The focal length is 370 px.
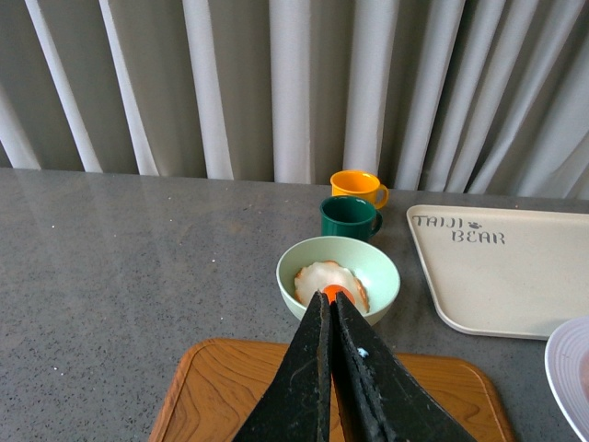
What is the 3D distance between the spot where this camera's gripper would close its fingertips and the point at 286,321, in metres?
0.305

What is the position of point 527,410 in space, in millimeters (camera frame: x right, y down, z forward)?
(203, 160, 315)

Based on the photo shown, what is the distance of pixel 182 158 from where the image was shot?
711 millimetres

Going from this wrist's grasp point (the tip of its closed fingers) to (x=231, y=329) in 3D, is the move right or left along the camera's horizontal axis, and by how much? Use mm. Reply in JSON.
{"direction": "left", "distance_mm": 75}

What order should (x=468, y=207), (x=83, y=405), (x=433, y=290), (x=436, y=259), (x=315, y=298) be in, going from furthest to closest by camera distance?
(x=468, y=207) → (x=436, y=259) → (x=433, y=290) → (x=83, y=405) → (x=315, y=298)

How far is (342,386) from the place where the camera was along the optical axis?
8.2cm

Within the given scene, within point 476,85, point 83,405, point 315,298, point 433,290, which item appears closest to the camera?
point 315,298

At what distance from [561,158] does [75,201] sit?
32.19 inches

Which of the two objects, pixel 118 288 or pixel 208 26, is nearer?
pixel 118 288

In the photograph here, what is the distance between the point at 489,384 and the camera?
0.324 metres

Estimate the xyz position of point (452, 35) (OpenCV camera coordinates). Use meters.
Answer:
(0.218, -0.262, 0.500)

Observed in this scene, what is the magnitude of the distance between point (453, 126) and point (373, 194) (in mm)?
188

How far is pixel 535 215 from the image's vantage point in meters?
0.586

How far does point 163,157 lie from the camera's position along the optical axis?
679 millimetres

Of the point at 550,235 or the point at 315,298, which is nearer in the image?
the point at 315,298

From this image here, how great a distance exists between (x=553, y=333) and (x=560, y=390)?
65 mm

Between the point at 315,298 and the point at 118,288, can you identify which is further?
the point at 118,288

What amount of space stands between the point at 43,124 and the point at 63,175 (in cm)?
10.0

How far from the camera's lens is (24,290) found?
43.5 cm

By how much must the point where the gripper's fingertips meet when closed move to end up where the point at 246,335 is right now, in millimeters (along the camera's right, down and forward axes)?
(-58, 92, 277)

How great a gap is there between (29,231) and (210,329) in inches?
14.13

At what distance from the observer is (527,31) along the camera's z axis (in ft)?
1.637

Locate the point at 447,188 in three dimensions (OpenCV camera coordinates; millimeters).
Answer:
(279, -68, 664)

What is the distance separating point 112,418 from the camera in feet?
0.991

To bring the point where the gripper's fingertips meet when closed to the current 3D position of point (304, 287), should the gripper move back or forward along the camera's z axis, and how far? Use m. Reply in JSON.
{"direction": "forward", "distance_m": 0.295}

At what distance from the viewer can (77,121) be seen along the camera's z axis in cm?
64.2

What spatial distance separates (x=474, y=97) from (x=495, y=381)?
1.362 ft
